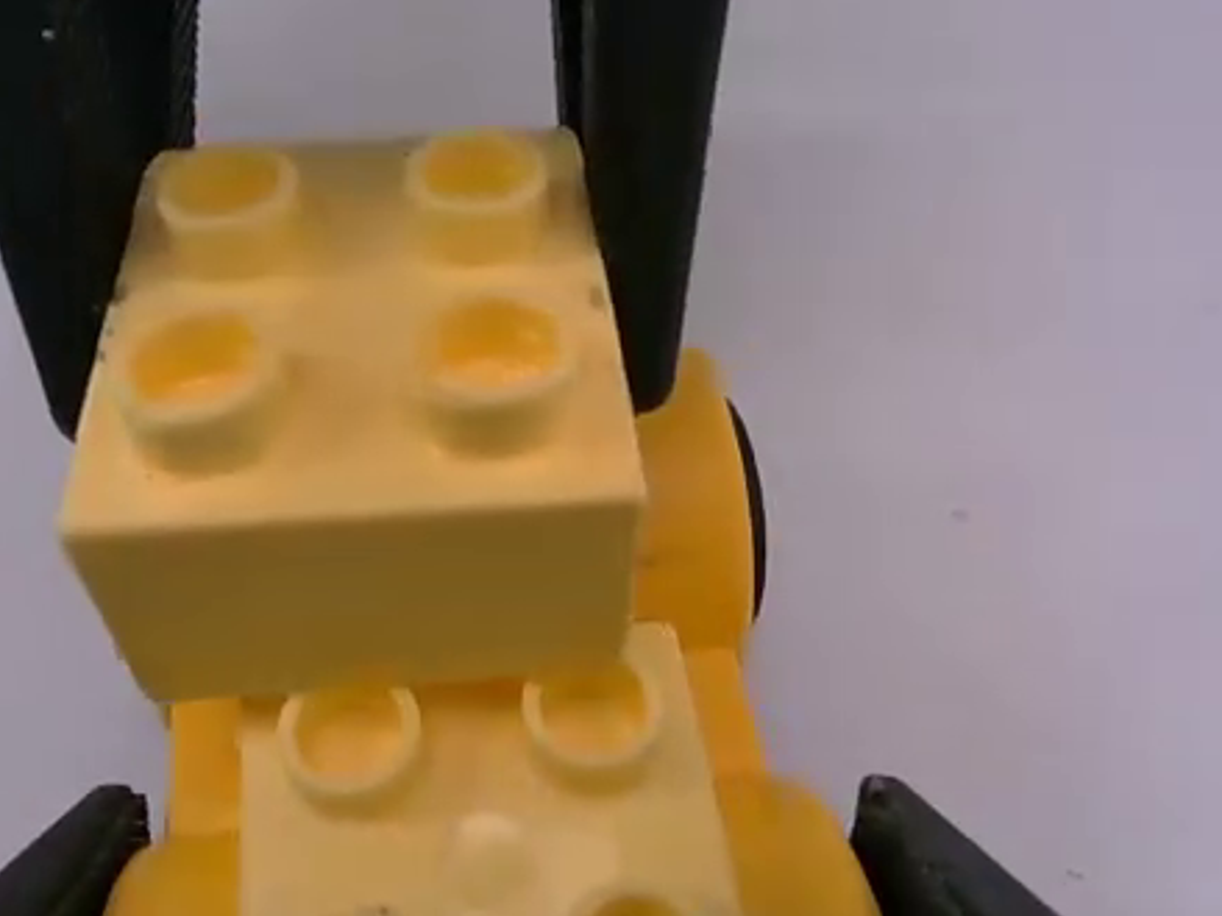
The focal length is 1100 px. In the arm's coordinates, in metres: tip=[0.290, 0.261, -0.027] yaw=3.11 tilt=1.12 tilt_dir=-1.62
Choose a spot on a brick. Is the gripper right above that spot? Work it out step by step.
Brick: pixel (357, 586)
Going straight down, the gripper lands at: (498, 850)
Error right in the image ≈ -0.009 m
Error up in the image ≈ 0.004 m
Image right, in the arm's axes = (cos(yaw), sin(yaw)) = (cos(3.11), sin(3.11)) = (-1.000, 0.032)
Image up, in the arm's axes = (-sin(yaw), cos(yaw)) = (-0.032, -1.000)
Move = error right · image right + error up · image up = -0.009 · (-1.000, 0.032) + 0.004 · (-0.032, -1.000) = (0.009, -0.004) m
Target = tip + move = (0.290, 0.261) + (0.009, -0.004) = (0.299, 0.257) m
Length of the move = √(0.009² + (-0.004)²) = 0.010 m
Lined up (within 0.02 m)? 0.010 < 0.02, so yes
